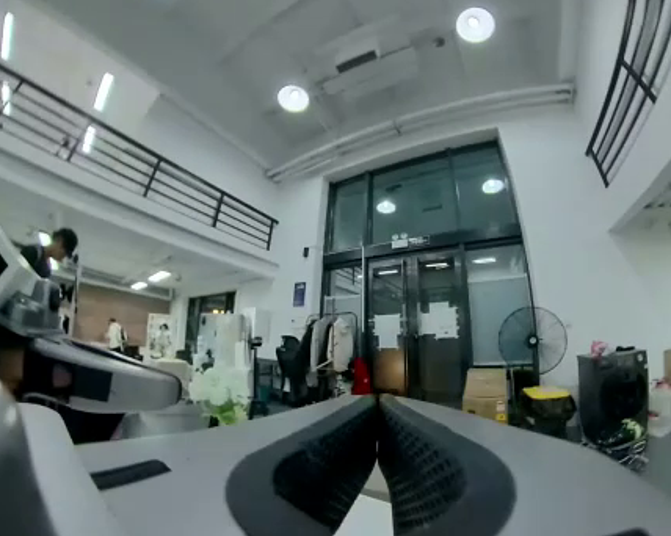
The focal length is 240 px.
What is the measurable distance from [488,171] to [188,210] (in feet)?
19.89

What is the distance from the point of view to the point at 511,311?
3.10 meters

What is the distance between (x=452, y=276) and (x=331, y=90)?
176.36 inches

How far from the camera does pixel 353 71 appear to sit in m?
3.96

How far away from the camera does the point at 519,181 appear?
324.7 cm

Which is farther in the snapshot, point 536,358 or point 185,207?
point 185,207

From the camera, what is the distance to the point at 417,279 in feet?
13.64

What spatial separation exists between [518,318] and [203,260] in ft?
20.00

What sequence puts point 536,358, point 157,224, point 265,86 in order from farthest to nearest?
point 265,86 → point 157,224 → point 536,358

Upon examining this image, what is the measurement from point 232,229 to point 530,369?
6.34 m

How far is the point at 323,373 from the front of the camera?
371.9 centimetres

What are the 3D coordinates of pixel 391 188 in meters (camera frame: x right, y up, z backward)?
(1.223, 1.815, -5.204)

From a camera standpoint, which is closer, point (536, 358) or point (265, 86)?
point (536, 358)

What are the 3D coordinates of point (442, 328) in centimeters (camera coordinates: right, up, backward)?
(178.6, -101.7, -366.3)

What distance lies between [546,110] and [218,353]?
919.0cm

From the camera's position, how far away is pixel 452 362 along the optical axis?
3.42 m

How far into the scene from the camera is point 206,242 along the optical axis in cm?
450.1

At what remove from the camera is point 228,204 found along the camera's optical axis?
16.770ft

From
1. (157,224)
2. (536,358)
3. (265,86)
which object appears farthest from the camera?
(265,86)

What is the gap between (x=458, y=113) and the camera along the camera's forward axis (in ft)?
13.00

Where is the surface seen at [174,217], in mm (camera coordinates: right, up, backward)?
(-2810, 895, -3883)

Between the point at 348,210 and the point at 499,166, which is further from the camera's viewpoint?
the point at 348,210

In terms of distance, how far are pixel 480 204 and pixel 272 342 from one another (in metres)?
5.31
